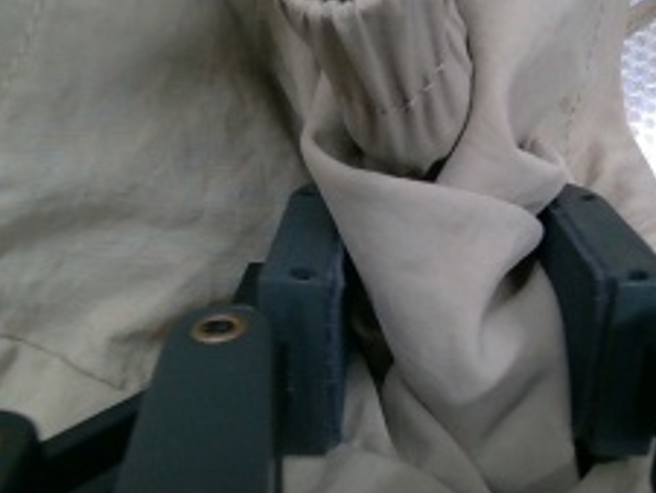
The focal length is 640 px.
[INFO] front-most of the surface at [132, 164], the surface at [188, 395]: The surface at [188, 395].
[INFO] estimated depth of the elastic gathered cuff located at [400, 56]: 3.0 inches.
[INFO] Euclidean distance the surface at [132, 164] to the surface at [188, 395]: 2.3 inches.
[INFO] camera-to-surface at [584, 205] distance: 3.6 inches.
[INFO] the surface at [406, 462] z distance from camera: 3.4 inches.
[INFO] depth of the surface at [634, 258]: 3.1 inches.
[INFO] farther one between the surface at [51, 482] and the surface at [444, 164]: The surface at [444, 164].
